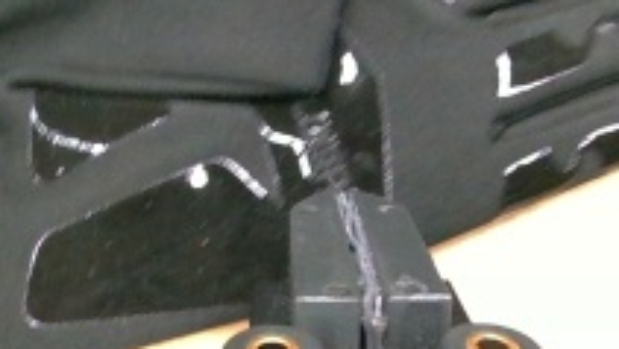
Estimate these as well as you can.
Between point [239, 303] and point [186, 45], the one that lies farther from the camera is point [186, 45].
A straight line from point [165, 288] to point [239, 303] would be 13mm long.
The estimated depth of point [165, 288] from the camera is 104mm.
From the viewpoint of this photo, point [253, 253] is 108mm away.
The depth of point [198, 195] is 114mm.
The range from the camera to point [344, 142] is 118mm.
From the lens, point [608, 112] is about 119mm away.
